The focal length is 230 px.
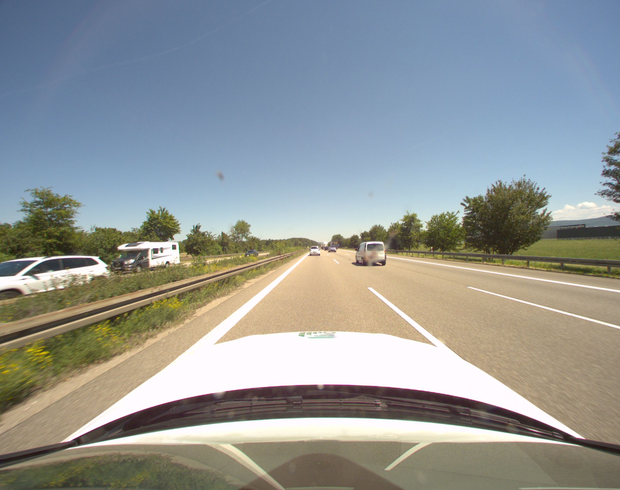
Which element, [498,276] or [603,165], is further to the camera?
[603,165]

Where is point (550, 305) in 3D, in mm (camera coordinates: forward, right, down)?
(5597, 5691, 1483)

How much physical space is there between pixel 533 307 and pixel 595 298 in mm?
2552

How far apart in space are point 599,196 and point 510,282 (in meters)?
10.6

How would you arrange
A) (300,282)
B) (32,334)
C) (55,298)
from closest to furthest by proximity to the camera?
1. (32,334)
2. (55,298)
3. (300,282)

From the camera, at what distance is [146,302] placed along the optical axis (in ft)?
14.8

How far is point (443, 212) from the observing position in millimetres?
35959

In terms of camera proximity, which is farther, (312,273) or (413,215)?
(413,215)

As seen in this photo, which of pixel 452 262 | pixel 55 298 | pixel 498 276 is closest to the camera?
pixel 55 298

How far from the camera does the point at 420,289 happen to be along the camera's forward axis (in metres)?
7.96

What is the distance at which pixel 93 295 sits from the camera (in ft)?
15.1

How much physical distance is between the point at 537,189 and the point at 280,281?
23.4 m

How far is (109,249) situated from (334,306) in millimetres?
33551

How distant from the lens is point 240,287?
877 cm

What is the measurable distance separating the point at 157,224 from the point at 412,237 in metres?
43.5

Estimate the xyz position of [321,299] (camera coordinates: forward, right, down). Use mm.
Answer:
(6615, 196, 1578)

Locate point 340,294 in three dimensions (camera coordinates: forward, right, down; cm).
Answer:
(730, 81, 157)

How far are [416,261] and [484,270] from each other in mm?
8090

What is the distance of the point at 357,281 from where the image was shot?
9.88m

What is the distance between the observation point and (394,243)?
50.7m

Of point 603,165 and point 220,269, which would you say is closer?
point 220,269

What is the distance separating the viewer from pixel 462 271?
1298cm

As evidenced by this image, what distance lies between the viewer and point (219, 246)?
60.7m
